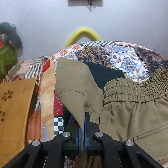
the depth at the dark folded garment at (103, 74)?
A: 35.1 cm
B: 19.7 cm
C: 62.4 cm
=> A
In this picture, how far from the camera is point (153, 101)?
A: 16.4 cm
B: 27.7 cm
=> A
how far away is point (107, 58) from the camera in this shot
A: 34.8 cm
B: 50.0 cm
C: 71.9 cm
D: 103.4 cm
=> B
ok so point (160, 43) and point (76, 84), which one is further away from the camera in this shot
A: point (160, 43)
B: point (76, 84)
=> A
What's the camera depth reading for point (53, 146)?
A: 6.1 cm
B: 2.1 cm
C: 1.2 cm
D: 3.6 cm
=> A
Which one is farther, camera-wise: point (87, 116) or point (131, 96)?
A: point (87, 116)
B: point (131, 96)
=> B
